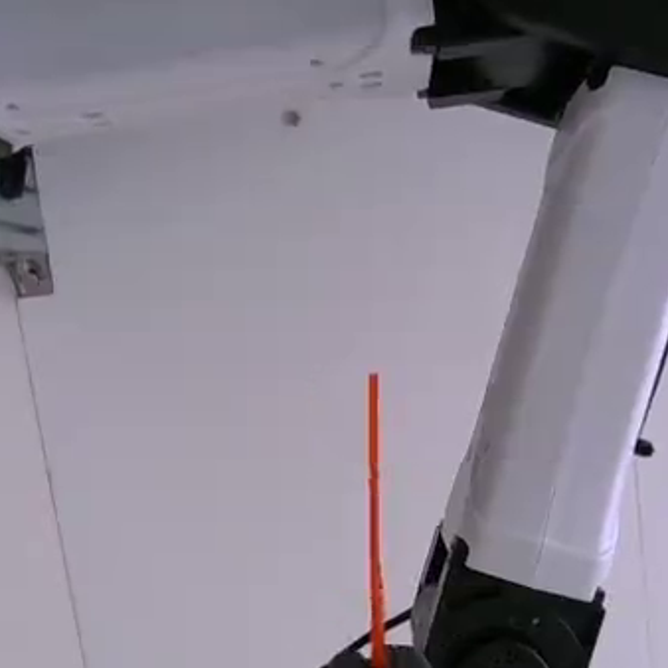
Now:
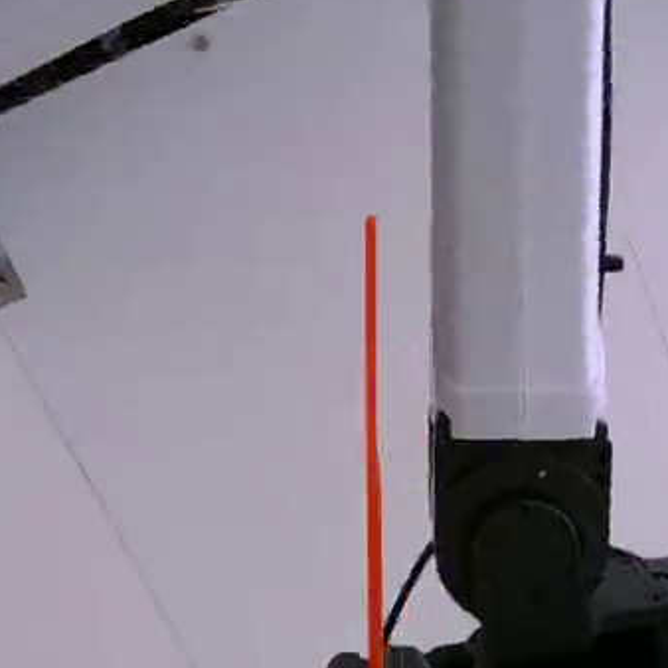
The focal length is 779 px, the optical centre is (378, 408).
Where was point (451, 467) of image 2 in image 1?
[458, 592]
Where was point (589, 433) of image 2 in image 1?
[588, 597]
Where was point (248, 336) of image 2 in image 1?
[251, 395]
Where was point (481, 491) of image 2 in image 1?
[479, 621]
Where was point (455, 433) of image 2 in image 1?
[470, 563]
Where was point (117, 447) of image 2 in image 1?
[90, 463]
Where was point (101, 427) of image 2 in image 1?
[81, 440]
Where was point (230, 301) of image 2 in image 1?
[244, 357]
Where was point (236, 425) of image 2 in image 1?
[212, 476]
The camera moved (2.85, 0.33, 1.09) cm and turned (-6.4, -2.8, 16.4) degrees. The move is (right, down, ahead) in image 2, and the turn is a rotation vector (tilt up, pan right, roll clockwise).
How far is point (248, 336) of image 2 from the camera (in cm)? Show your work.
In image 1: (251, 395)
Lens distortion: small
With the camera's turn undone = (251, 395) rotated by (6.4, 2.8, -16.4) degrees = (278, 340)
Shift in x = 278 - 248 = 30 px
Pixels from centre = 278 - 378 = -100 px
Depth = (focal length * move right - pixels from centre * move ahead) / shift = (779 * 2.85 - (-100) * 1.09) / 30 = (2220.15 - (-109)) / 30 = 2329.15 / 30 = 77.6 cm
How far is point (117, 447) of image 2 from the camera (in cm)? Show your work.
In image 1: (90, 463)
Lens distortion: small
With the camera's turn undone = (90, 463) rotated by (6.4, 2.8, -16.4) degrees = (148, 449)
Shift in x = 148 - 117 = 31 px
Pixels from centre = 148 - 378 = -230 px
Depth = (focal length * move right - pixels from centre * move ahead) / shift = (779 * 2.85 - (-230) * 1.09) / 31 = (2220.15 - (-250.7)) / 31 = 2470.85 / 31 = 79.7 cm
